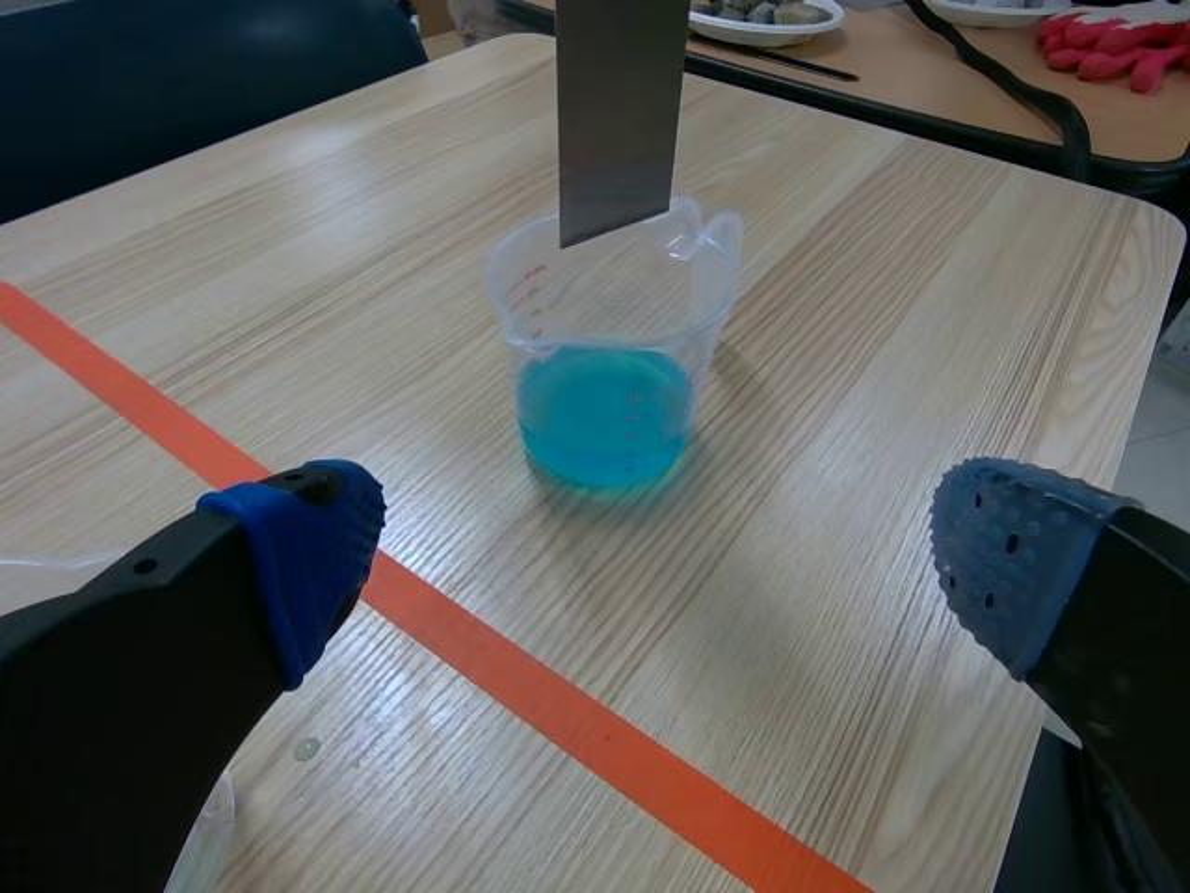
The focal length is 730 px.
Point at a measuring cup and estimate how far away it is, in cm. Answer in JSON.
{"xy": [614, 320], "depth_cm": 33.4}
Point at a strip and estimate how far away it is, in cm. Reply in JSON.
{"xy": [683, 799], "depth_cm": 22.4}
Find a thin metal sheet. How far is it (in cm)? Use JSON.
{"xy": [621, 47], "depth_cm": 19.9}
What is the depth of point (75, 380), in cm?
34.7
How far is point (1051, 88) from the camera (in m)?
0.64
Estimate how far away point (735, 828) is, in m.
0.22
